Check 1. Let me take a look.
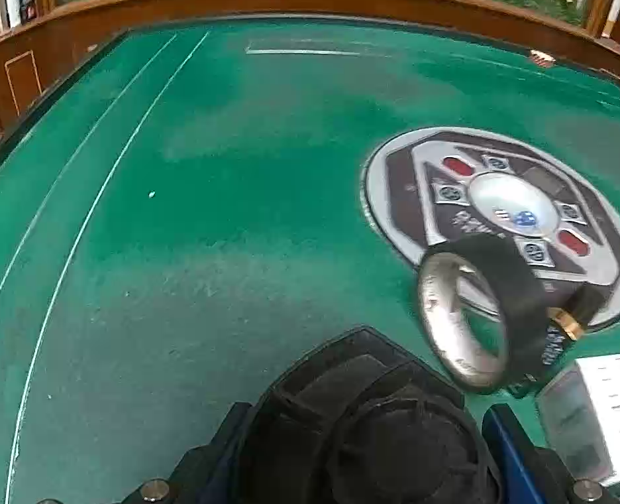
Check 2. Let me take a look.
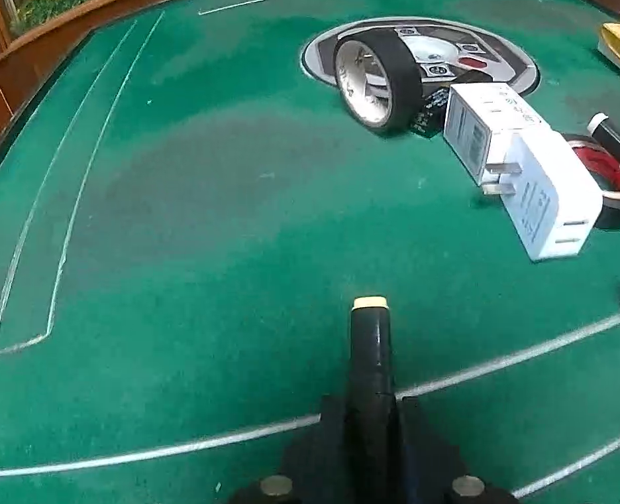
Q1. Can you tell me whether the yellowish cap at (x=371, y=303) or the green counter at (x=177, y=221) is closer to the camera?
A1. The yellowish cap is in front.

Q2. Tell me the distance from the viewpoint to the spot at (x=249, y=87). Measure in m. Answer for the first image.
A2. That's 0.334 m.

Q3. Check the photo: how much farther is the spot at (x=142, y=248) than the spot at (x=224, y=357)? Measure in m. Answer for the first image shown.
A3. Depth difference is 0.041 m.

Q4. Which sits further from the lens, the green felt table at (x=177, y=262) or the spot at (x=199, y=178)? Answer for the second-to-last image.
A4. Farther: the spot at (x=199, y=178)

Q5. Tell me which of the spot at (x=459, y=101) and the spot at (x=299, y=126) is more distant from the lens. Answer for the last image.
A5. The spot at (x=299, y=126) is more distant.

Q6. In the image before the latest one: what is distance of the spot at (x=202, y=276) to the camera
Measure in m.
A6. Depth: 0.186 m.

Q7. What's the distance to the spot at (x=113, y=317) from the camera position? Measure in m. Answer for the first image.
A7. Roughly 0.168 m from the viewpoint.

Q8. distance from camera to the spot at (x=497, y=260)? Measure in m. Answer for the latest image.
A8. The camera is 0.159 m from the spot at (x=497, y=260).

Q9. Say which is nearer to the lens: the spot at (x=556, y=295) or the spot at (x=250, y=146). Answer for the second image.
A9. Closer: the spot at (x=556, y=295)

